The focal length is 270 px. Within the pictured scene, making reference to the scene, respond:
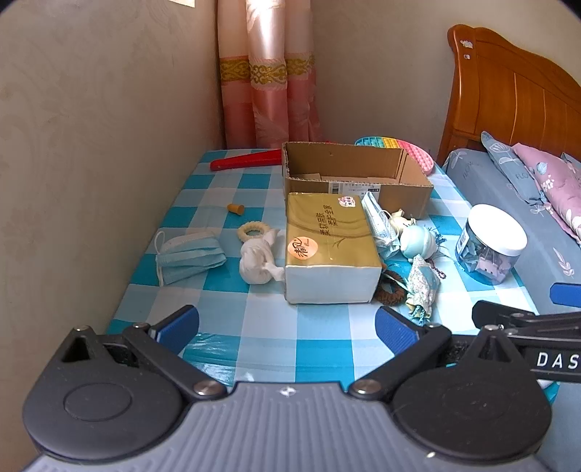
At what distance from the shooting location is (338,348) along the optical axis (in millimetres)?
243

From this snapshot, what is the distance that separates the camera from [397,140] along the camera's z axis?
62.3 cm

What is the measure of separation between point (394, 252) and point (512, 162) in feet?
3.042

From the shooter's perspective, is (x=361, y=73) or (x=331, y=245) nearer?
(x=331, y=245)

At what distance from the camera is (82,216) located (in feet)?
0.703

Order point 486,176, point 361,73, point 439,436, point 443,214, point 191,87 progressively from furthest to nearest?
point 361,73 > point 486,176 > point 191,87 > point 443,214 > point 439,436

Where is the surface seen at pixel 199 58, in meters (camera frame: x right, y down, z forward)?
(-0.189, -0.394, 0.461)

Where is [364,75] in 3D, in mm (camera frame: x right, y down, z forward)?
(337, -733, 992)

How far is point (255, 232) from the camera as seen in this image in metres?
0.370

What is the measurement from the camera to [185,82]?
1.384ft

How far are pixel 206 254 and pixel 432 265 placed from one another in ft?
0.937

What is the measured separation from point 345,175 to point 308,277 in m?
0.285

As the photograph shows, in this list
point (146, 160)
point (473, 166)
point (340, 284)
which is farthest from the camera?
point (473, 166)

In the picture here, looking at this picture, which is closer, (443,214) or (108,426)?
(108,426)

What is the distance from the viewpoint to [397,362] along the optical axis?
0.222 ft

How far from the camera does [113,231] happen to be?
0.888 feet

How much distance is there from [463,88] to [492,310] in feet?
3.806

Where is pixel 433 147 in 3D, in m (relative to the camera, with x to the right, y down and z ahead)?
(0.745, -0.485, 1.187)

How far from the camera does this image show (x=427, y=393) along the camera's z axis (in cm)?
5.0

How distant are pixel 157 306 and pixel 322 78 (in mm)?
1120

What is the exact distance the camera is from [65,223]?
18.8 centimetres

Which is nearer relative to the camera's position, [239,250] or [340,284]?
[340,284]

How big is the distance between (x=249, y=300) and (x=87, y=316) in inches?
7.13
